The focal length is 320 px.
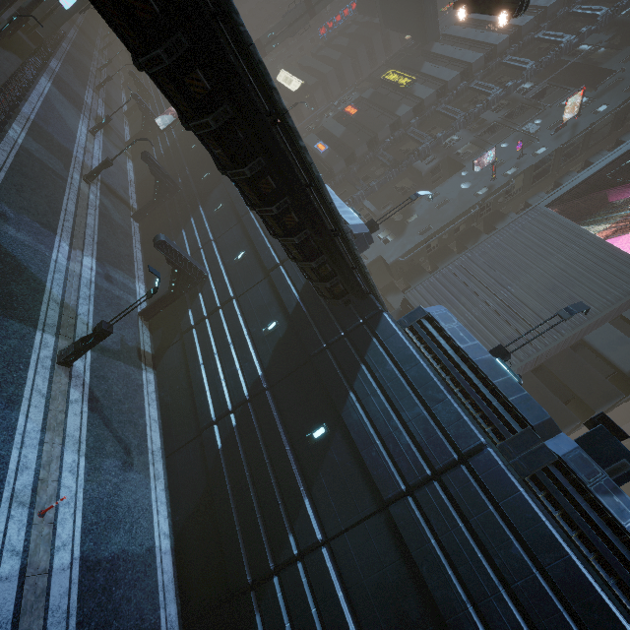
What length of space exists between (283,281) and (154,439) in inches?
380

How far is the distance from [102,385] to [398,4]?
54.9 metres

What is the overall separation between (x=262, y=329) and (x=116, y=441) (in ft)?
24.9

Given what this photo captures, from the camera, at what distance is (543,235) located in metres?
23.0

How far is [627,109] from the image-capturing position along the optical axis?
28125mm

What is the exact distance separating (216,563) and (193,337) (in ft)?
33.4

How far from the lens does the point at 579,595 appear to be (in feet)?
23.9

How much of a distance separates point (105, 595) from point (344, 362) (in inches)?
409

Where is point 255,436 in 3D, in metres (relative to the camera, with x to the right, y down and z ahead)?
(-2.41, 4.92, 12.76)

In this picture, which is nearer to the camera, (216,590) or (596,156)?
(216,590)

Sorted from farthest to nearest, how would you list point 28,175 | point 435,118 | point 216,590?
1. point 435,118
2. point 28,175
3. point 216,590

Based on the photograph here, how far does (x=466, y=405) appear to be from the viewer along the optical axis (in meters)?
10.5

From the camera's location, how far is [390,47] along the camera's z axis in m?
52.9

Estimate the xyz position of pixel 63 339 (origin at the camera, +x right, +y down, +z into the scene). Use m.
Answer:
(-10.83, 1.04, 13.56)

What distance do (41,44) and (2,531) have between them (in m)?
40.9

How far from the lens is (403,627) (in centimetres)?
845

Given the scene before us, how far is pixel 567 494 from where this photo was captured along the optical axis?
862 cm

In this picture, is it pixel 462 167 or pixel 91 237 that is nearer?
pixel 91 237

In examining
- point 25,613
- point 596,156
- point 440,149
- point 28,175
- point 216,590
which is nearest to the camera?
point 25,613

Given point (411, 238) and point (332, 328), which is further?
point (411, 238)

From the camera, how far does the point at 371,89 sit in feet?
130

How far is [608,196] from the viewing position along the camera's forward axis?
33062mm

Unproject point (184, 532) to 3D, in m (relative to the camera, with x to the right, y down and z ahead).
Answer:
(-5.12, 8.52, 12.37)
